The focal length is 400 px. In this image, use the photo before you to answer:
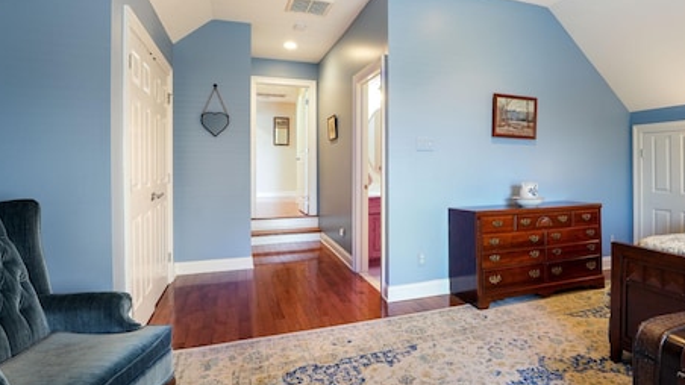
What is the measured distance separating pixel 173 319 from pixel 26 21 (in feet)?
6.81

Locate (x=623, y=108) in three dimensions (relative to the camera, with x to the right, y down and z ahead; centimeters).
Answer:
(319, -95, 406)

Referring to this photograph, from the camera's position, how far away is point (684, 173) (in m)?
3.69

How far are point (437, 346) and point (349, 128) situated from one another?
2.55 metres

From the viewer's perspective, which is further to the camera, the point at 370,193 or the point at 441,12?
the point at 370,193

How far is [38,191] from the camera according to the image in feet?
7.12

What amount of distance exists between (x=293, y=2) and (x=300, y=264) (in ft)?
8.99

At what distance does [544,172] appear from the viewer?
3690 mm

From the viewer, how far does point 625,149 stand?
408 cm

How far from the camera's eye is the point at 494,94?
3452 mm

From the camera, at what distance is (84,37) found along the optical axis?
2.18 metres

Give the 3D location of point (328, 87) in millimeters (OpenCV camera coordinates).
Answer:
(-164, -1419, 5281)

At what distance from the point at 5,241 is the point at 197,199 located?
2496 millimetres

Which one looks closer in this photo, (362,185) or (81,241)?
(81,241)

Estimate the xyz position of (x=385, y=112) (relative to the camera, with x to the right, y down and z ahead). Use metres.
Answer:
(0.37, -0.66, 3.22)

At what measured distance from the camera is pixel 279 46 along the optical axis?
513cm

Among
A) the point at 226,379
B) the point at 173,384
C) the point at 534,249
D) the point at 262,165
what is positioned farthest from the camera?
the point at 262,165

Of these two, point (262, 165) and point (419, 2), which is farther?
point (262, 165)

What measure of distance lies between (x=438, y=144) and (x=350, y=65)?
149 cm

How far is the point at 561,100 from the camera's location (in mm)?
3746

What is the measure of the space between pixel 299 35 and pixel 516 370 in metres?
4.07

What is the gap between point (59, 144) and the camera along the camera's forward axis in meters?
2.18

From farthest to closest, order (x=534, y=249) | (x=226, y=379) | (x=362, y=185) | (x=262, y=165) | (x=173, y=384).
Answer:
1. (x=262, y=165)
2. (x=362, y=185)
3. (x=534, y=249)
4. (x=226, y=379)
5. (x=173, y=384)
